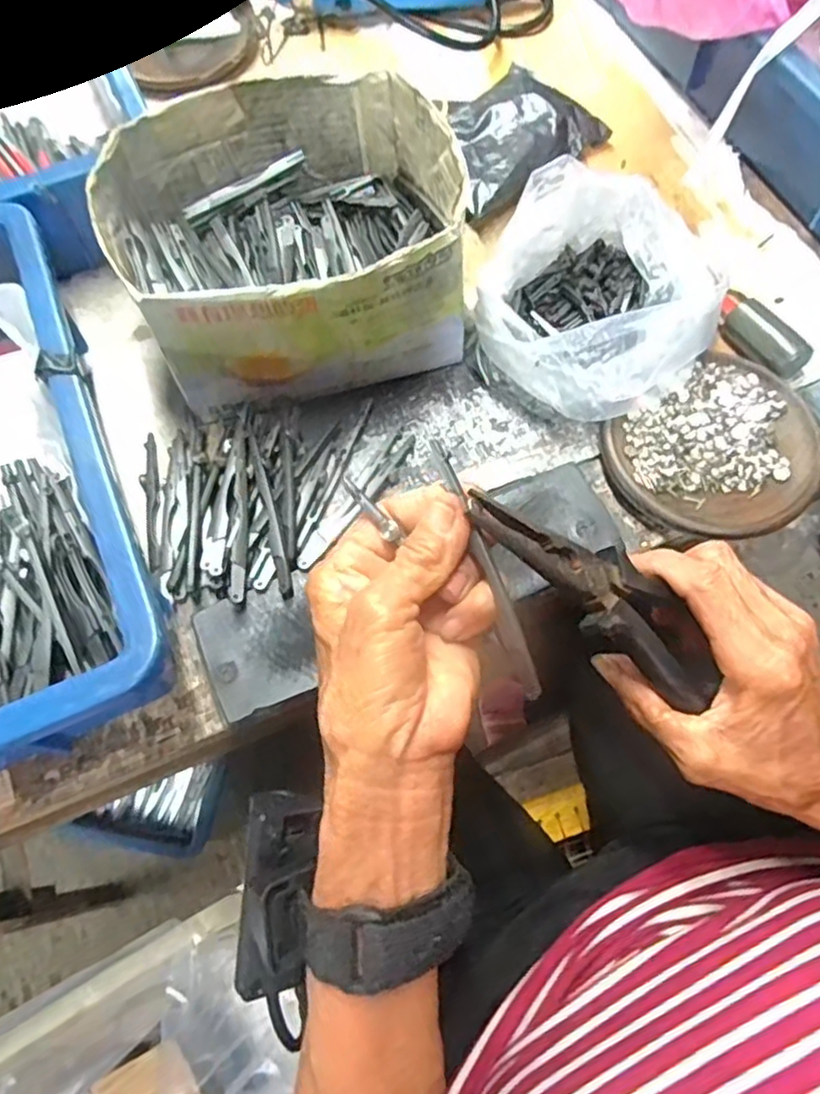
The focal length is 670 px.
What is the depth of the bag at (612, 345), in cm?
37.1
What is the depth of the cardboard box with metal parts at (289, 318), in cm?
37.5
